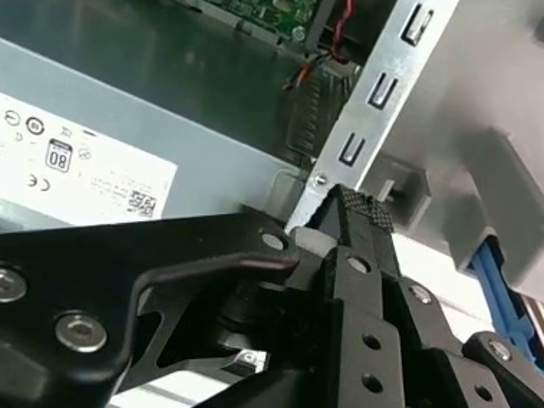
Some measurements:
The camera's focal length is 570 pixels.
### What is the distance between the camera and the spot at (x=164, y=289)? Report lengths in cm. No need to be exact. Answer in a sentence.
The camera depth at the spot at (x=164, y=289) is 9 centimetres.

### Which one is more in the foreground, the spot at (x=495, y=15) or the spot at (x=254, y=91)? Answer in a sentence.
Of the spot at (x=495, y=15) and the spot at (x=254, y=91), the one in front from the camera's view is the spot at (x=254, y=91).

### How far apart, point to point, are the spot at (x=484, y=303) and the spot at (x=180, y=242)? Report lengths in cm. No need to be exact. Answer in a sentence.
A string stretched from the spot at (x=484, y=303) to the spot at (x=180, y=242) would measure 37 centimetres.

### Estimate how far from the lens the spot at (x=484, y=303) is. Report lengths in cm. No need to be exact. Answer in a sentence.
From the lens, the spot at (x=484, y=303) is about 42 centimetres away.

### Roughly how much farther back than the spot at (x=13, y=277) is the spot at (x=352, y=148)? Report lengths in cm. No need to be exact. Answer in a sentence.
The spot at (x=352, y=148) is more remote from the camera than the spot at (x=13, y=277) by 12 centimetres.

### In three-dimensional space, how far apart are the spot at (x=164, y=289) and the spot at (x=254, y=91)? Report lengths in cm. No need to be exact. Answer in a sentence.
Going straight from the spot at (x=164, y=289) to the spot at (x=254, y=91) covers 18 centimetres.

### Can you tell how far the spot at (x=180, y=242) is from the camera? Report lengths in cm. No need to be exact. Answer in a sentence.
The spot at (x=180, y=242) is at a depth of 10 centimetres.

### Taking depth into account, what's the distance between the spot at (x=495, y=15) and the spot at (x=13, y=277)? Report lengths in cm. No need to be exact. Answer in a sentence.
The segment joining the spot at (x=495, y=15) and the spot at (x=13, y=277) has a length of 32 centimetres.

